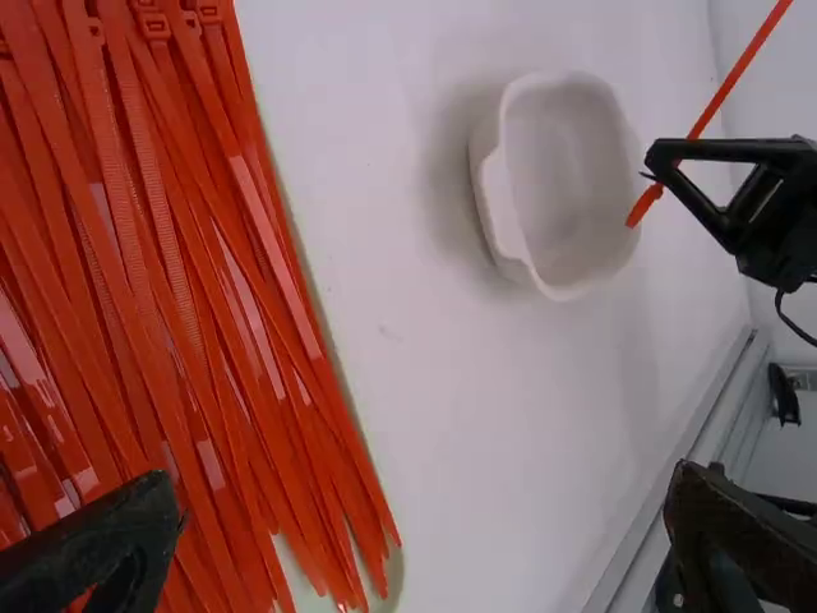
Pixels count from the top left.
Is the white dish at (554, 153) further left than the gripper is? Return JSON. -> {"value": false}
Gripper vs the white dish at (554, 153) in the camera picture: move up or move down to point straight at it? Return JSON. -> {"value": "up"}
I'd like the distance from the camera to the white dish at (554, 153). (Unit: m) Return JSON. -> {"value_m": 0.397}
